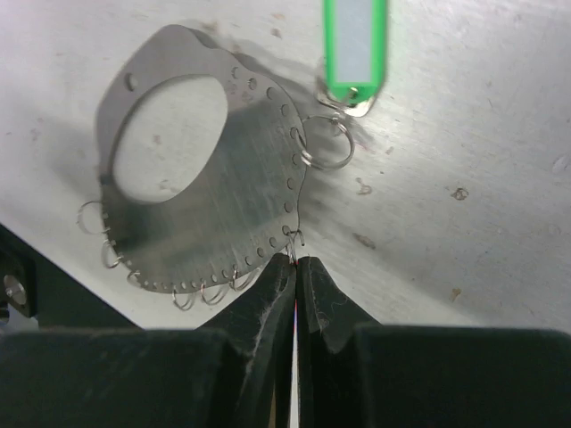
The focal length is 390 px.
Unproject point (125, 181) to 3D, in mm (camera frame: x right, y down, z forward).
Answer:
(-95, -19, 234)

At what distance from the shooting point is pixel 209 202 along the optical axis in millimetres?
199

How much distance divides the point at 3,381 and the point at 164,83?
180mm

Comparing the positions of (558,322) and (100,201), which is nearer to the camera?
(558,322)

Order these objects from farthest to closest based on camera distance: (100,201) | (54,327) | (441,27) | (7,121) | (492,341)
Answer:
(54,327), (7,121), (100,201), (441,27), (492,341)

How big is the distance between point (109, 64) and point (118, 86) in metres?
0.012

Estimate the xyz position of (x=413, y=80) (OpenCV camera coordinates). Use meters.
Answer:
(0.045, -0.047, 0.134)

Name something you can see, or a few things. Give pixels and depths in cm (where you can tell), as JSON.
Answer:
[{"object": "green key", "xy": [354, 45], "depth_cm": 13.9}, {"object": "keyring", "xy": [309, 159]}]

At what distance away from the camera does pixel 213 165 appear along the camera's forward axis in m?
0.191

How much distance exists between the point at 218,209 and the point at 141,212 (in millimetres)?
62

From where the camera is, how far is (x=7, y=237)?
1.126ft

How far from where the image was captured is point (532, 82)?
0.381 ft

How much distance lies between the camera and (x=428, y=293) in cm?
16.0

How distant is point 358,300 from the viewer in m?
0.180

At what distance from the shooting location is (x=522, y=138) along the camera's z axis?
12.3 cm

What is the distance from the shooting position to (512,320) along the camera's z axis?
146 millimetres

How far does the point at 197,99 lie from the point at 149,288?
4.79 inches

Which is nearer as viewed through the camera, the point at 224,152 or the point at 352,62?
the point at 352,62
